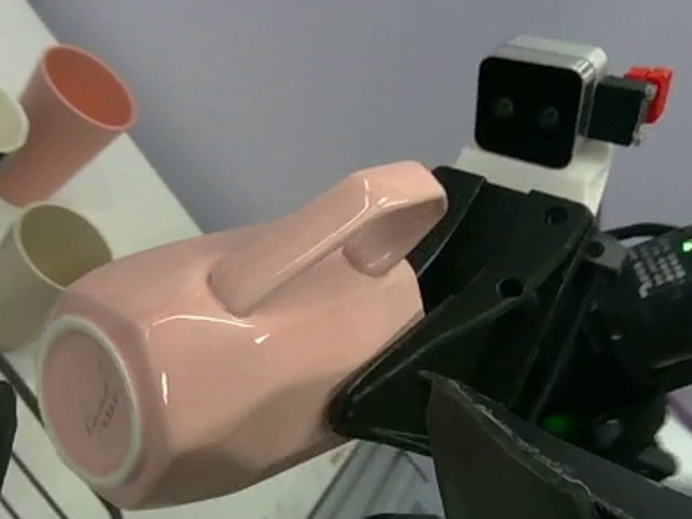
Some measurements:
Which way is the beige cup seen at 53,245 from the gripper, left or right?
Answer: Left.
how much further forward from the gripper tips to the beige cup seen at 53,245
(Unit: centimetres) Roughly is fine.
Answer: 31 cm.
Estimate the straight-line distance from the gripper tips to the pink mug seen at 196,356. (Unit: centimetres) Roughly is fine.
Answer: 4 cm.
